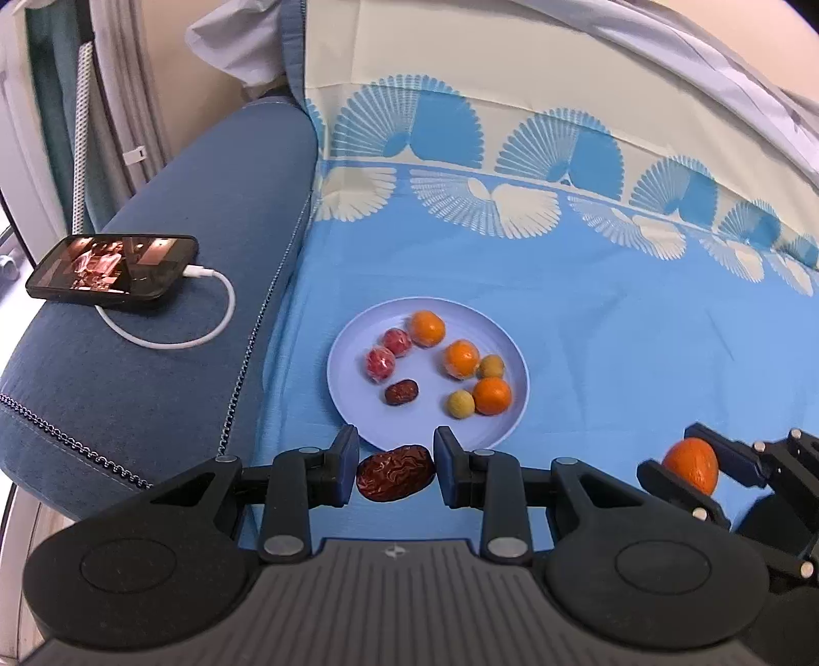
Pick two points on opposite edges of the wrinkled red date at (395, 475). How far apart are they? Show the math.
Real size ≈ 1.9 cm
Opposite edges: (388, 450), (402, 499)
Size in the image = √((402 − 388)² + (499 − 450)²) = 51 px
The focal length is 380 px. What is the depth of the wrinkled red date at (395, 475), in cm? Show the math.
Distance = focal length × real size ÷ size in the image = 380 × 1.9 ÷ 51 = 14.2 cm
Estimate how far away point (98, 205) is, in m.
0.58
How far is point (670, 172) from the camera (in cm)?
59.3
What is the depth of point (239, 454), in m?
0.29
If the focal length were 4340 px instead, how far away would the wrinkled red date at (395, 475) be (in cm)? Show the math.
Distance = focal length × real size ÷ size in the image = 4340 × 1.9 ÷ 51 = 161.7 cm
